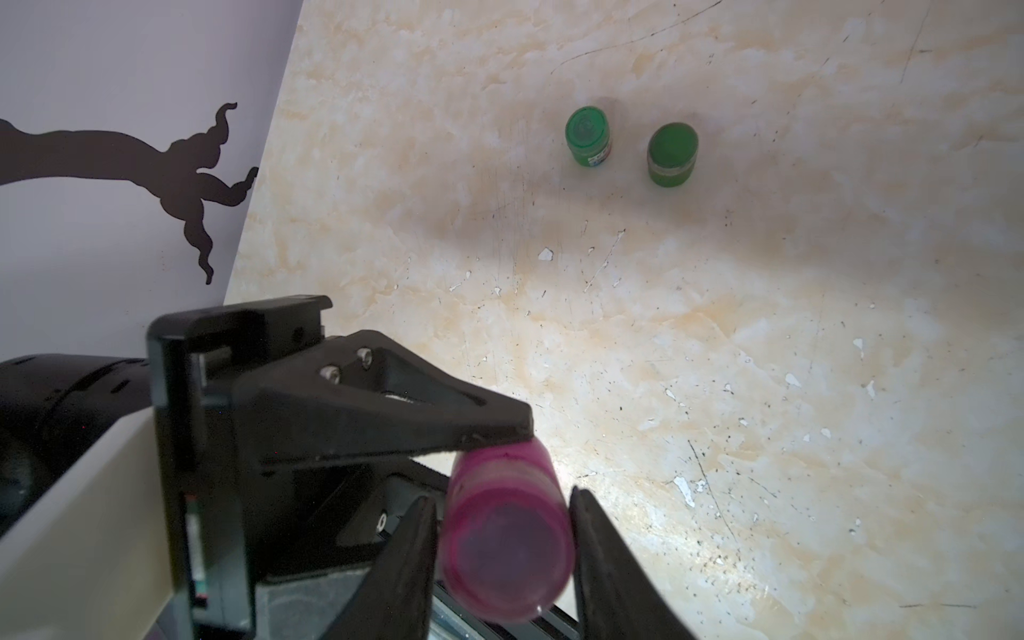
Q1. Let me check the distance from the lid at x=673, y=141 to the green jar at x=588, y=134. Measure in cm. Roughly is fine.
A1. Approximately 6 centimeters

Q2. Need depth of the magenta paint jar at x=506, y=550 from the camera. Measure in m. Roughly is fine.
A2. Approximately 0.08 meters

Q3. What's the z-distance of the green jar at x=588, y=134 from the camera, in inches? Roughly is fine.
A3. Approximately 11 inches

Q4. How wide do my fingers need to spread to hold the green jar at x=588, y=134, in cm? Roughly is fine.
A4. Approximately 3 centimeters

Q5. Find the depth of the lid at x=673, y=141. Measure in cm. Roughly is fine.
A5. Approximately 25 centimeters

